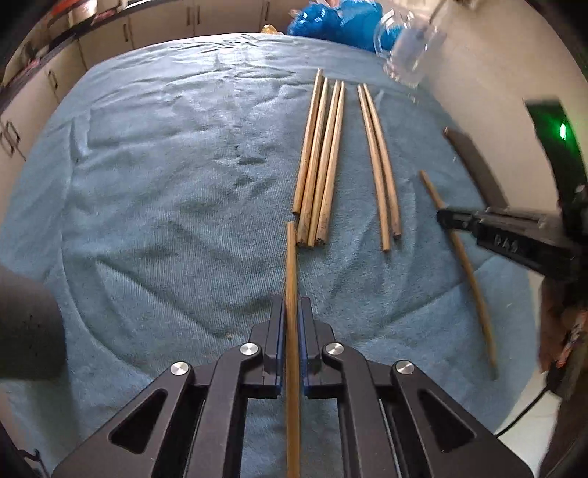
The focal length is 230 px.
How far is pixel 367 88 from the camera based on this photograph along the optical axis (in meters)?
0.256

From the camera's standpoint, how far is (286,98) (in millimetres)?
204

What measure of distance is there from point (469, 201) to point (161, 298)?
32.4 centimetres

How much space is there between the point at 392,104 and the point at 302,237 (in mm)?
261

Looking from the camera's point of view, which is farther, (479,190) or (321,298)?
(479,190)

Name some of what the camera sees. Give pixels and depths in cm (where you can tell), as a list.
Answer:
- blue cloth (147, 184): 13.9 cm
- dark cup (25, 324)

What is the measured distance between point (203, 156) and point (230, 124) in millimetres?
45

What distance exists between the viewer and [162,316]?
0.367 feet

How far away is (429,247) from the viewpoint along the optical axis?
6.66 inches

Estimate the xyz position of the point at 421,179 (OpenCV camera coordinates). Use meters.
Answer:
(0.134, -0.069, 0.200)

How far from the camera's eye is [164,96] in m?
0.179

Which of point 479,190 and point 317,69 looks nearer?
point 479,190

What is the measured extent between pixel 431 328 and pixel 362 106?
0.246 m

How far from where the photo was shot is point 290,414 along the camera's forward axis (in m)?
0.098

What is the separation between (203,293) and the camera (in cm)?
12.3

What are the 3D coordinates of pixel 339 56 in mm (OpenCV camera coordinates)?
(84, -343, 294)

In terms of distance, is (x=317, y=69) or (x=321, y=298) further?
(x=317, y=69)

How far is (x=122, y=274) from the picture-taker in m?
0.113
